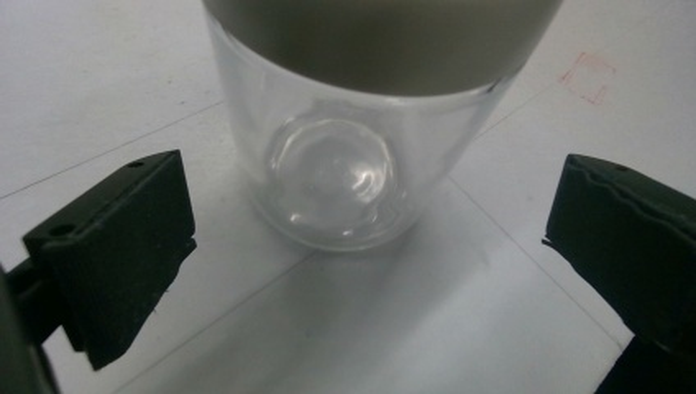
the point at (562,89) distance to camera: 218 mm.
estimated depth of the point at (74,109): 173 mm.
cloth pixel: Not in the image.
the jar located at (345,156) distance from viewpoint: 174 mm.
